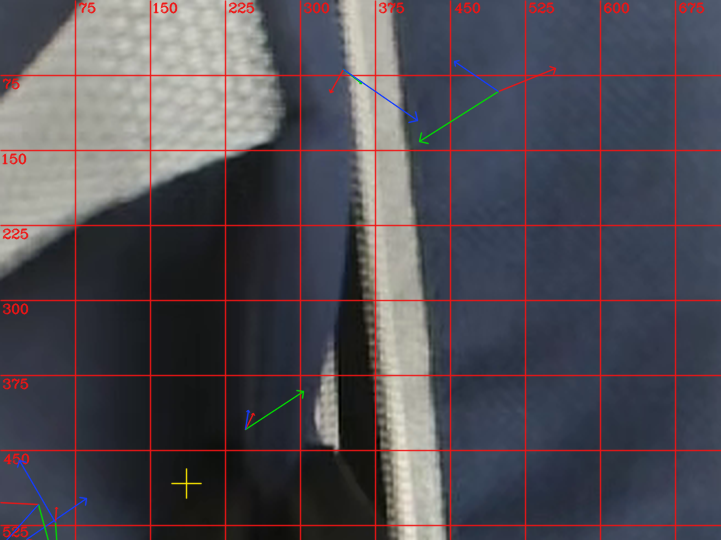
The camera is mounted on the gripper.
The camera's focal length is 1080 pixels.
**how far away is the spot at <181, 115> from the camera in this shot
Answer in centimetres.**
About 9.9 centimetres.

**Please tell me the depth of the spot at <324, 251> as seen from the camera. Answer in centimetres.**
About 10.5 centimetres.

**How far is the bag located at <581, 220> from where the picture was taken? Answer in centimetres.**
About 12.2 centimetres.

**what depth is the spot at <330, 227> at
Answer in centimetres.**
About 10.5 centimetres.

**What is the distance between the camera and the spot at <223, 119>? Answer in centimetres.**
About 10.0 centimetres.

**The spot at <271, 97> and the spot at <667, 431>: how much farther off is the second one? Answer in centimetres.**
About 2.7 centimetres.

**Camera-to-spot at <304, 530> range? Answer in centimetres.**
About 9.7 centimetres.

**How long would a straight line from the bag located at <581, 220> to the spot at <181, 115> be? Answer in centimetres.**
About 4.7 centimetres.

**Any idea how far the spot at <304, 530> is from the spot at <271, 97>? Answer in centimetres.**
About 4.0 centimetres.

